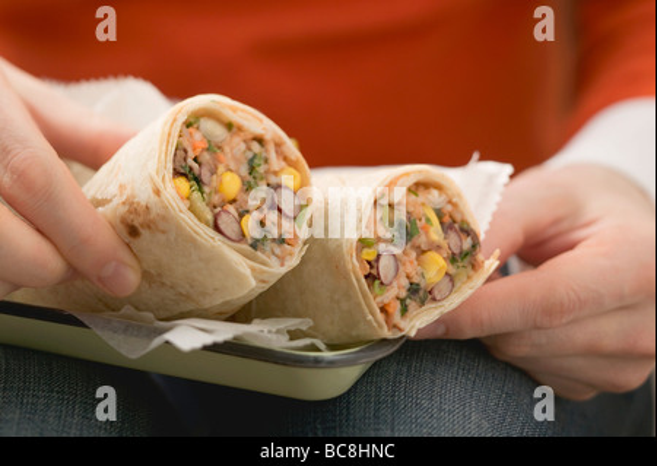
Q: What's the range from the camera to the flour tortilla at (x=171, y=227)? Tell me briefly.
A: Roughly 39.1 centimetres.
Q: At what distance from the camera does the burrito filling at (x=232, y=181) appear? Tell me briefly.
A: About 41.4 centimetres from the camera.
